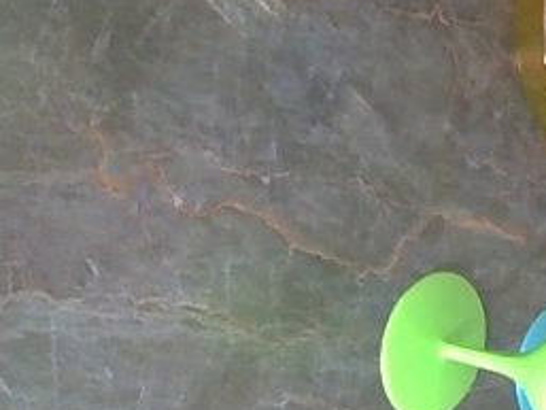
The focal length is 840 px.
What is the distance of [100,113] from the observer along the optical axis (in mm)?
296

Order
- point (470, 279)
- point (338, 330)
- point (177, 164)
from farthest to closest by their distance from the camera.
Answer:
point (470, 279), point (338, 330), point (177, 164)

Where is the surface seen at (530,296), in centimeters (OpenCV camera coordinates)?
(14.4, 5.1, 45.1)

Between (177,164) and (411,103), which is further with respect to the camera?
(411,103)

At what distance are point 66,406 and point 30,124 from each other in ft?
0.312

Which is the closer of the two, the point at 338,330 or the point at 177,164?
the point at 177,164

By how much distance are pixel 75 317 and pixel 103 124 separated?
0.216ft

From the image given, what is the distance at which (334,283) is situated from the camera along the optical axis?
363 millimetres

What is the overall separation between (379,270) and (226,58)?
120 mm

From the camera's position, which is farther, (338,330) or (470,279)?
(470,279)

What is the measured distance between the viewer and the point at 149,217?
1.014ft

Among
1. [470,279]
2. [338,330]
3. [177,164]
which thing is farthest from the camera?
[470,279]

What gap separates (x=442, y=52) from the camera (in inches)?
15.50

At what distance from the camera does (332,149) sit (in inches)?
14.08

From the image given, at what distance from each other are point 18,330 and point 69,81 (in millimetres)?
82

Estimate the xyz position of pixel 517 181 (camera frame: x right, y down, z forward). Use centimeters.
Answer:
(13.1, -1.3, 43.6)

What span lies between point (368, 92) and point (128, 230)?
125 millimetres

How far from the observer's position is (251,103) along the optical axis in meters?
0.332

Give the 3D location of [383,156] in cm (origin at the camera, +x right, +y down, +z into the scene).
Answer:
(5.0, -2.2, 37.5)

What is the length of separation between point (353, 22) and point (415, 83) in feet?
0.148

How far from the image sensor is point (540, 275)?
45.5 cm

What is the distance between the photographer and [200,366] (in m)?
0.326

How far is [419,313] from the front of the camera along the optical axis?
1.296 ft
